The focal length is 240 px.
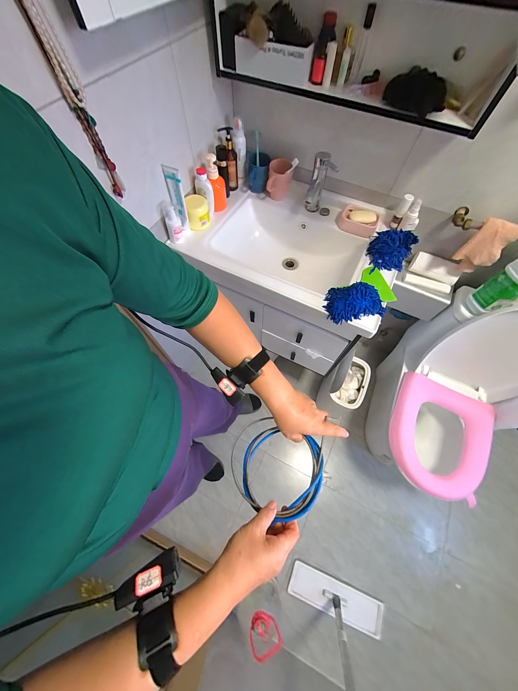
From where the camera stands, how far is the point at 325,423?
420 millimetres

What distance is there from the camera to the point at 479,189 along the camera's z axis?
695 mm

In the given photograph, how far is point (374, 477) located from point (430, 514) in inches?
10.93

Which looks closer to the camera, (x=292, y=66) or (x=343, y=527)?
(x=292, y=66)

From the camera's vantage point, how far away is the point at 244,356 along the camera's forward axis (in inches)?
15.07

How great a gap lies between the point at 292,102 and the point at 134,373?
87.0cm

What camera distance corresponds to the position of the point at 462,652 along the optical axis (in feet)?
3.01

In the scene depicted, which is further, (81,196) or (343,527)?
(343,527)

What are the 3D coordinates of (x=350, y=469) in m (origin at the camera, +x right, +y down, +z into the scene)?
(0.459, 0.621, 1.211)

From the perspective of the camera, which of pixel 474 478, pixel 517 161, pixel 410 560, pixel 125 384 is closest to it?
pixel 125 384

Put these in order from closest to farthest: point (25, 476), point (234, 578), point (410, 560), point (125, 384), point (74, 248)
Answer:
point (25, 476) < point (74, 248) < point (125, 384) < point (234, 578) < point (410, 560)

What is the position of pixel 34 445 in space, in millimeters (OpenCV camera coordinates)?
(-151, 67, 162)

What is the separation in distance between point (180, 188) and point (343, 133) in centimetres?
49.3

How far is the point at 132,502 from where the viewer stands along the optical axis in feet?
0.96

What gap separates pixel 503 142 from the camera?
22.84 inches

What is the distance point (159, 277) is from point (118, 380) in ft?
0.42

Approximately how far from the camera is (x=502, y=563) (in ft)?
3.41

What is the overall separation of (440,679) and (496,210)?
5.419 feet

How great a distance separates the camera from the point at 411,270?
0.91 m

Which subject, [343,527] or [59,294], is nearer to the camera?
[59,294]

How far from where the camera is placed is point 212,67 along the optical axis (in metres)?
0.70

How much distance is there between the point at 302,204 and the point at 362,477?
1268mm

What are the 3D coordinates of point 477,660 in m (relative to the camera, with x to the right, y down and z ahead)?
(0.815, 1.176, 0.900)
